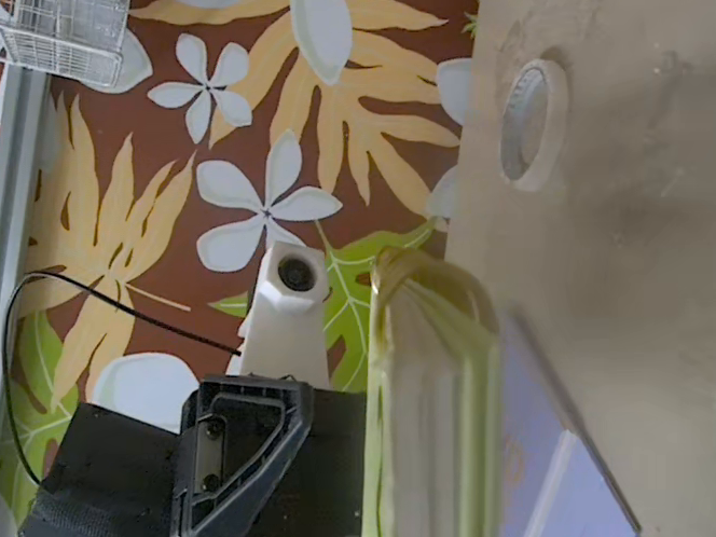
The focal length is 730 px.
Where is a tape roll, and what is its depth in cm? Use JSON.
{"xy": [534, 109], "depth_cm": 55.2}
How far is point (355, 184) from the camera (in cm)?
77.1
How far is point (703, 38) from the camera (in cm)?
37.9
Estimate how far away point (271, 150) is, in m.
0.743
